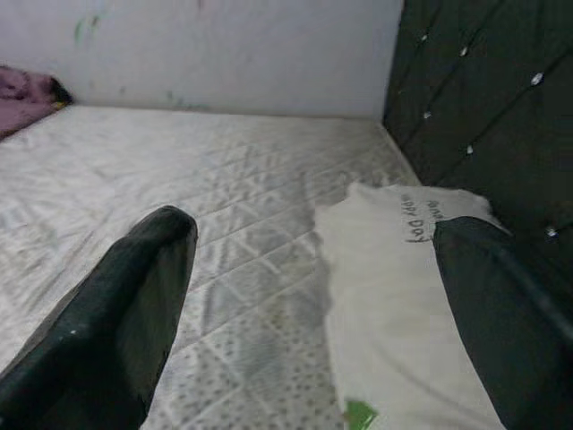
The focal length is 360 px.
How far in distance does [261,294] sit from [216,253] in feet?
0.477

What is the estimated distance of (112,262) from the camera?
0.067 meters

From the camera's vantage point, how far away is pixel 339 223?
67.5 centimetres

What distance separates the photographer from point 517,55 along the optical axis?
642 mm

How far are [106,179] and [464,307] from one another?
1.030m

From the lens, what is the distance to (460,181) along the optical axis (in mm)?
814

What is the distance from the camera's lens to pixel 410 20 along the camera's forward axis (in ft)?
3.821

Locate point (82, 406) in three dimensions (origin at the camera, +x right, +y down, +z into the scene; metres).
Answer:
(-0.030, 0.029, 0.054)

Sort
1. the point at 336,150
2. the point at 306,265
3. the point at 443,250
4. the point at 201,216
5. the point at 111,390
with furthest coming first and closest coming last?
the point at 336,150, the point at 201,216, the point at 306,265, the point at 443,250, the point at 111,390

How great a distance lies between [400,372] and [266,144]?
3.056 feet

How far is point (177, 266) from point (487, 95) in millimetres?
807

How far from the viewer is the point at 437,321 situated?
414 mm

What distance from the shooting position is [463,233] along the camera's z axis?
0.091 metres

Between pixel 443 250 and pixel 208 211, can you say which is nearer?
pixel 443 250

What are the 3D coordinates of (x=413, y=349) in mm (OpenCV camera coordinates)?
(139, 153, 399)

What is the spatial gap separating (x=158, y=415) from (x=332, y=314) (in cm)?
26.4

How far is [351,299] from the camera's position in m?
0.501

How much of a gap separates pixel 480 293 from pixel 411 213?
1.766 feet

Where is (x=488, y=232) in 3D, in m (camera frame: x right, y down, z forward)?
(0.048, 0.005, 0.086)

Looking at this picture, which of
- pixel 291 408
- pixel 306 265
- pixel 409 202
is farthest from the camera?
pixel 306 265

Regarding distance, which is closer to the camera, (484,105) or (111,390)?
(111,390)

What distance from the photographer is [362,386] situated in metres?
0.406

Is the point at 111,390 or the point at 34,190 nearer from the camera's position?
the point at 111,390
